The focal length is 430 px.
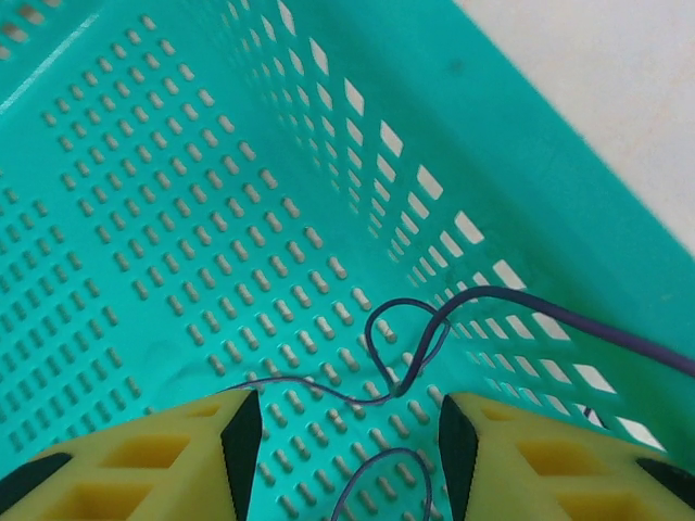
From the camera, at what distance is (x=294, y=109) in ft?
0.45

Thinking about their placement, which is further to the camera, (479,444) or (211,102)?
(211,102)

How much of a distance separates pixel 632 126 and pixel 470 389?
0.356 feet

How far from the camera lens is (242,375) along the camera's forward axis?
16.7 centimetres

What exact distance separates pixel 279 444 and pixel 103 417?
77 millimetres

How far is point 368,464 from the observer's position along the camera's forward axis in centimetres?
15.6

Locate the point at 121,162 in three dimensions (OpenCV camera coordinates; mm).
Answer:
(-96, -42, 181)

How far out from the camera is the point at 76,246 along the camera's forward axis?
18.3cm

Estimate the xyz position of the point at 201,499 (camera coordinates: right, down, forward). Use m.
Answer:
(-0.021, 0.035, 0.062)

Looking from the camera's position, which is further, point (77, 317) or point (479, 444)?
point (77, 317)

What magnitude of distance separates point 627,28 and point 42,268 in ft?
0.82

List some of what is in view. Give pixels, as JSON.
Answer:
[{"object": "purple cable", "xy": [428, 335]}]

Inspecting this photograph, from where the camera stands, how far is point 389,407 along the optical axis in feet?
0.51

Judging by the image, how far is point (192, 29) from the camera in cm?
17.4

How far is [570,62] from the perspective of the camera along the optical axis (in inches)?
6.01

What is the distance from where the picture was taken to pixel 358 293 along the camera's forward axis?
15.9 centimetres

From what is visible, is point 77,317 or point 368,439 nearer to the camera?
point 368,439
